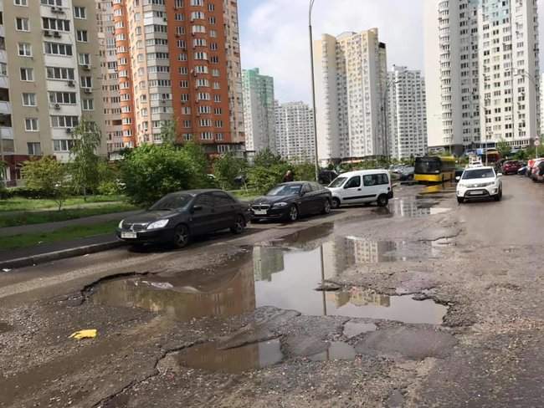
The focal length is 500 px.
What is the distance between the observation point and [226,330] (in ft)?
18.2

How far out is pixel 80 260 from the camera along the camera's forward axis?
37.4 feet

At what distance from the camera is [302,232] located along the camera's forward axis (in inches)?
576

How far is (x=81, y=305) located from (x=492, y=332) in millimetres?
5348

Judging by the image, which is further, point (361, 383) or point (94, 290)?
point (94, 290)

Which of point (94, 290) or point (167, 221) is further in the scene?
point (167, 221)

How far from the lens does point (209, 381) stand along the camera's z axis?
4.20 metres

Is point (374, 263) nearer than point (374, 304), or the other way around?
point (374, 304)

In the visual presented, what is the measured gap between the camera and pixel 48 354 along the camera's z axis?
5.15 meters

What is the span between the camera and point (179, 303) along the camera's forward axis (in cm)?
686

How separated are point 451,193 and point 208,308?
2530 centimetres

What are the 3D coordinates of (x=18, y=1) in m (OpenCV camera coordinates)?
(-27.09, -21.72, 53.41)

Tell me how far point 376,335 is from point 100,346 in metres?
2.91

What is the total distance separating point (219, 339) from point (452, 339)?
93.2 inches

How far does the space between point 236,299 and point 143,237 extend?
219 inches

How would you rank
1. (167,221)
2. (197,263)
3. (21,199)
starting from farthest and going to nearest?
(21,199) → (167,221) → (197,263)

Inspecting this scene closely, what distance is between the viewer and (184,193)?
539 inches

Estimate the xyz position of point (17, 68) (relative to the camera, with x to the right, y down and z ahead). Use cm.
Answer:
(-2682, -1427, 5269)

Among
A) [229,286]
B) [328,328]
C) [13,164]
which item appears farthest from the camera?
[13,164]

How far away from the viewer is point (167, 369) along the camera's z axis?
4516 mm

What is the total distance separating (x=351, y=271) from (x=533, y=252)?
144 inches

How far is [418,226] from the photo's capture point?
563 inches

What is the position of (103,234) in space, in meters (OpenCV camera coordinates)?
(-4.96, 0.90, 14.68)
